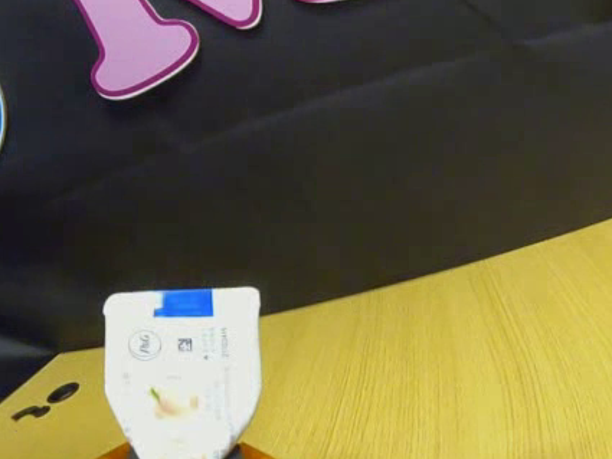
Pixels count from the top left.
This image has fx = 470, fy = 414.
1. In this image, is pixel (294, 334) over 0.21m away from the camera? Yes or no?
Yes
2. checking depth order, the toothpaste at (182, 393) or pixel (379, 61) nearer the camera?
The toothpaste at (182, 393)
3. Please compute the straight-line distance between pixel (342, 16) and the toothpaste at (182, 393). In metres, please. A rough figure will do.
0.37m
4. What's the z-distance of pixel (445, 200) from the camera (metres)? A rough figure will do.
0.45m
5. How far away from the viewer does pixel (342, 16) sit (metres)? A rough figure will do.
0.37m
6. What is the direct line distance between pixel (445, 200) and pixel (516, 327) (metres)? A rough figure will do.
0.16m
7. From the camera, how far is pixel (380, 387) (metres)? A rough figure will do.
0.34m
